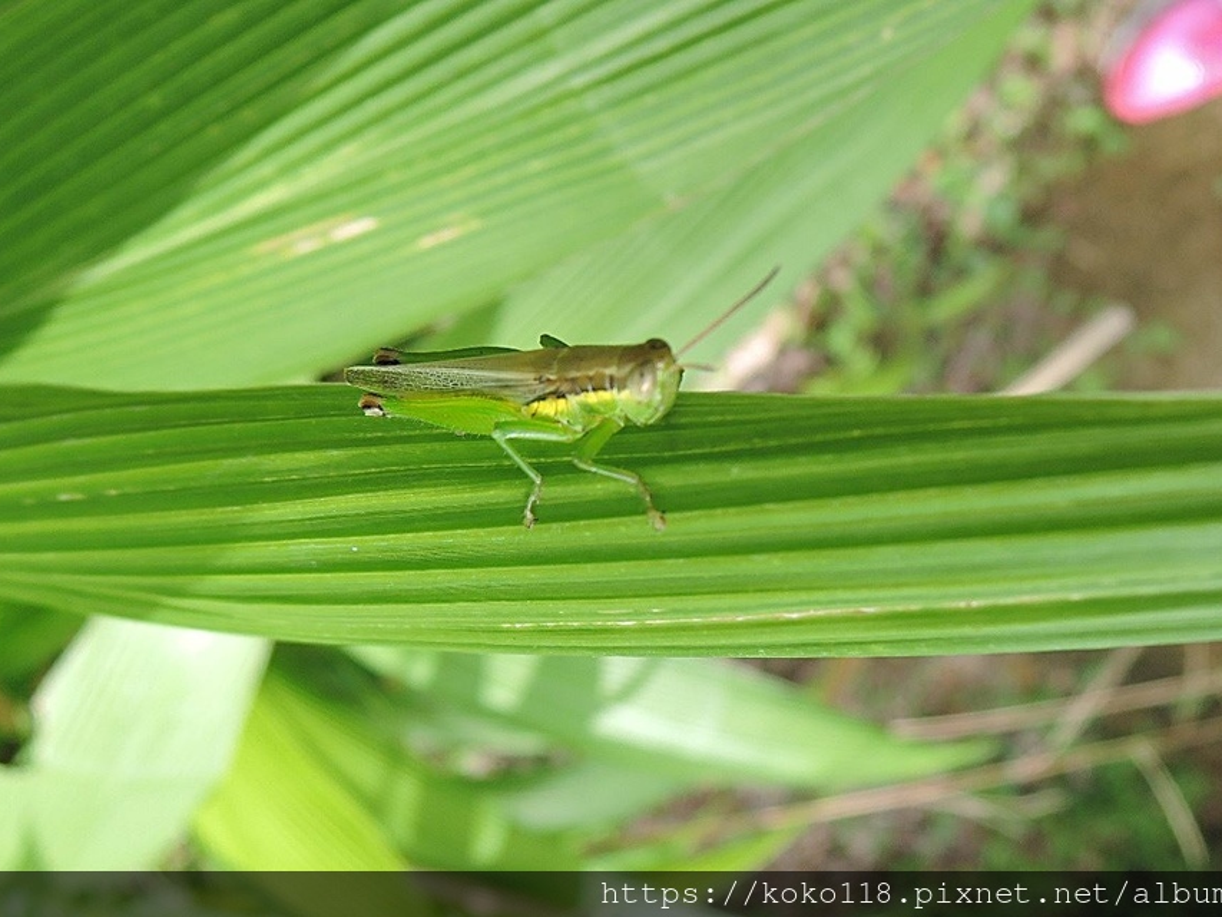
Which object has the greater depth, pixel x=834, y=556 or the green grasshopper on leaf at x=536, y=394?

the green grasshopper on leaf at x=536, y=394

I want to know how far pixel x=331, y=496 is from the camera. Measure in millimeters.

about 70 millimeters

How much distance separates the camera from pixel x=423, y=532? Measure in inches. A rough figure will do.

about 3 inches

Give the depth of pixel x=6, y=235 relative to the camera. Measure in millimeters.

about 94 millimeters

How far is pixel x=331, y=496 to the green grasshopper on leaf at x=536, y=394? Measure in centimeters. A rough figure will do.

about 2 centimeters

